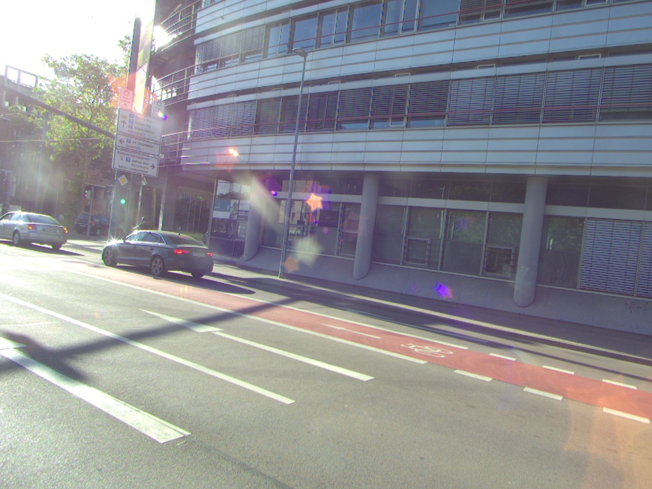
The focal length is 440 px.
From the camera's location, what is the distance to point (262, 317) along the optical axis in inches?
366

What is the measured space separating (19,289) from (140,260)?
562cm

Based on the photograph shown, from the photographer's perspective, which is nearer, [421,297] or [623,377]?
[623,377]

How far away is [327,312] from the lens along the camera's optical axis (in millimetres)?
11345

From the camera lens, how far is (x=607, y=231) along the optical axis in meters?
12.8

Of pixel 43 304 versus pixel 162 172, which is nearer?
pixel 43 304

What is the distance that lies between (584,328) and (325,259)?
9.79m

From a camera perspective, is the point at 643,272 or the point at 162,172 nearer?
the point at 643,272

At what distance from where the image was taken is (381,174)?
54.3 feet

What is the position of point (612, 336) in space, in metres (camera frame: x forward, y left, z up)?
(11.77, -7.98, -2.47)

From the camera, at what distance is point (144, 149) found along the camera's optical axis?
2333 centimetres

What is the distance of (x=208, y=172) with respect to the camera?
22658 mm

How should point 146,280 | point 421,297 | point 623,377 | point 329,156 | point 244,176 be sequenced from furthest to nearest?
point 244,176, point 329,156, point 421,297, point 146,280, point 623,377

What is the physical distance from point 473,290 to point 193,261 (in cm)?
910

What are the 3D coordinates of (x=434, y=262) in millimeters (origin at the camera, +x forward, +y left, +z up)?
(15876, -3971, -623)

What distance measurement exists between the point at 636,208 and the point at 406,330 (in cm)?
828

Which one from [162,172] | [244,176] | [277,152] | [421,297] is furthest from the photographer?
[162,172]

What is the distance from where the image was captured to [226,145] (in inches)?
828

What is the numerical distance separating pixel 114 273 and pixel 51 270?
1.61 metres

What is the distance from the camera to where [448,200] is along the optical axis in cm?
1553

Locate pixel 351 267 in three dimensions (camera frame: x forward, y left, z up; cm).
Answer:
(1741, -103, -86)

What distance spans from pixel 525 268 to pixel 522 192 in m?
2.62

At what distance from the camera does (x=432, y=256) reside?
16.0 metres
